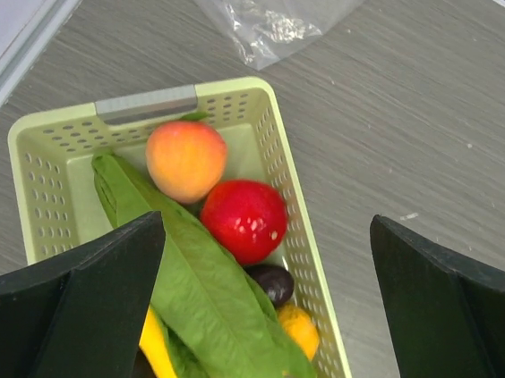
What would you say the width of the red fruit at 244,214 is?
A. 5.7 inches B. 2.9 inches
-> B
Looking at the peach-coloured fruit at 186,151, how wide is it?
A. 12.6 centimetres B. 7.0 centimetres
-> B
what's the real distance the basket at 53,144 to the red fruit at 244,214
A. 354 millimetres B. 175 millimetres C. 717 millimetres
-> B
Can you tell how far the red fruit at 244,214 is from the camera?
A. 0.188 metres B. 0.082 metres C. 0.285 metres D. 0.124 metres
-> C
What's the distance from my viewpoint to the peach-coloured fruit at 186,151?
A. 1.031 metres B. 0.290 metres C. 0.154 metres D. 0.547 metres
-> B
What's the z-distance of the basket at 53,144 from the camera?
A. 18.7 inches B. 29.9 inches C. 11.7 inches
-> C
